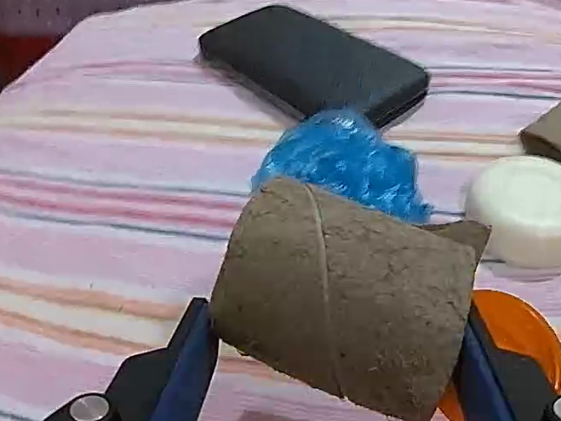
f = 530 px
Holding the camera still, in which sideways direction must the white round block located at column 533, row 209 be moved to be centred in the image?
left
Please state how far the black case located at column 311, row 68 has to travel left/right, up/down and forward/back, in directions relative to the camera, to get to the blue plastic wad located at column 337, row 166. Measure in centimetres.
right: 1.4 / down: 6.3 / back: 12.1
If you use the brown cardboard tube located at column 329, row 268 as a reference, is the white round block located at column 533, row 209 on the left or the right in the photo?
right
Okay, so there's the white round block located at column 533, row 209. Is the brown cardboard tube located at column 329, row 268 closer to the camera than that, or farther?
closer
Given a 3 centimeters finger opening, is the brown cardboard tube located at column 329, row 268 narrow enough?
No.
The black case located at column 311, row 68 is the goal: which vertical direction on screen gets the brown cardboard tube located at column 329, row 268 there?
up
Which direction in the image, down or up, should the white round block located at column 533, row 209 be moved toward the black case located at column 311, row 68?
up
